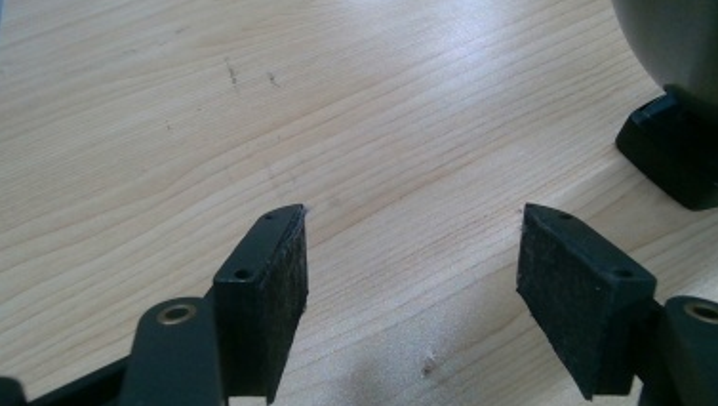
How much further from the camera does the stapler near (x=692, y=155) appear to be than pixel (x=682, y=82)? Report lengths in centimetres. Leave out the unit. 4.8
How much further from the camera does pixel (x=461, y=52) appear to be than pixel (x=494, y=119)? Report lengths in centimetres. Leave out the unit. 3.3
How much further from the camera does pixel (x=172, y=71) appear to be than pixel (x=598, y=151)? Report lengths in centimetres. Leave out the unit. 8.7
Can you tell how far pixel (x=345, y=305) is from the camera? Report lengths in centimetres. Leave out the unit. 15.5
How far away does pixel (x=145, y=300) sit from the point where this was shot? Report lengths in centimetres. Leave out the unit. 17.0
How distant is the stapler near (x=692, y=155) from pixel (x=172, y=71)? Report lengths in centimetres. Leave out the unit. 27.4
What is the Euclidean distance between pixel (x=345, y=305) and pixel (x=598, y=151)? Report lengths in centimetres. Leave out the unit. 12.8
